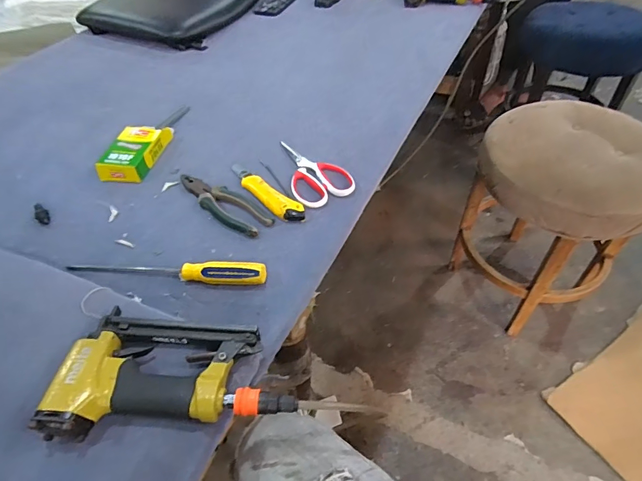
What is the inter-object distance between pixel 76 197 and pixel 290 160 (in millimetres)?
370

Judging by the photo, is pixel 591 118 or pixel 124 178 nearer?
pixel 124 178

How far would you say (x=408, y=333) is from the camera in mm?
1343

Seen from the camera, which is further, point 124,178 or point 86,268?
point 124,178

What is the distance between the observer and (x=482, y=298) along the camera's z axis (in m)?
1.381

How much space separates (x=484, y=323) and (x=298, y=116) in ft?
3.011

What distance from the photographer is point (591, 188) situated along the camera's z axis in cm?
90.0

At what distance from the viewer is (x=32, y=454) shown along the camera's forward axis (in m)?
0.406

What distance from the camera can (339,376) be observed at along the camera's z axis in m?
1.226

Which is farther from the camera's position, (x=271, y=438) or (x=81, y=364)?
(x=271, y=438)

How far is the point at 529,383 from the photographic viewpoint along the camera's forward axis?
1.173m

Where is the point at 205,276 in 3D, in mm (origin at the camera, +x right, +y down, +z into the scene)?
(-155, 48, 553)

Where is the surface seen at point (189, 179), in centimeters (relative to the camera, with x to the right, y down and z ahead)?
(-22.3, -10.4, 69.8)

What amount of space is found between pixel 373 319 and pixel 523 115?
0.774 meters

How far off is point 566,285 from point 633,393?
0.369 meters

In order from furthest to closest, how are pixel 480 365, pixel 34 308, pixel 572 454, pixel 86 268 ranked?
pixel 480 365, pixel 572 454, pixel 86 268, pixel 34 308

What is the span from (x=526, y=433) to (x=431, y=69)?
96.2 cm

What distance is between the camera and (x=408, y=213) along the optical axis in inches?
65.73

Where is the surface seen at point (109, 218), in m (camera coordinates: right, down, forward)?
(-0.338, -0.034, 0.657)

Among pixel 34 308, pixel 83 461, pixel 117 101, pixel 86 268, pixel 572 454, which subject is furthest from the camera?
pixel 572 454

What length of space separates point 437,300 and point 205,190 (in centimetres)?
98.5

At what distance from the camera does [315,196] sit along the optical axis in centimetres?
65.7

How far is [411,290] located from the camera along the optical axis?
1.452 metres
